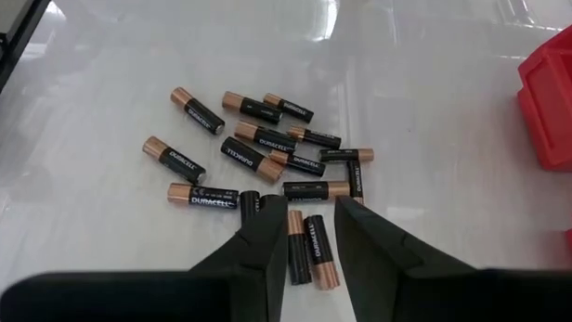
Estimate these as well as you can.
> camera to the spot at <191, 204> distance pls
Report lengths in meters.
0.208 meters.
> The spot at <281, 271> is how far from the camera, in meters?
0.082 meters.
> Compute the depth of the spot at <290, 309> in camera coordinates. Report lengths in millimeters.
194 millimeters.
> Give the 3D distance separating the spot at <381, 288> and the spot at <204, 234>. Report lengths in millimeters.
160 millimeters.
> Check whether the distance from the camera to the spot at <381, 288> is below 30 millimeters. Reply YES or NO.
NO.
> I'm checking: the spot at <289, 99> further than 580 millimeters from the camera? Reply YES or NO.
NO.
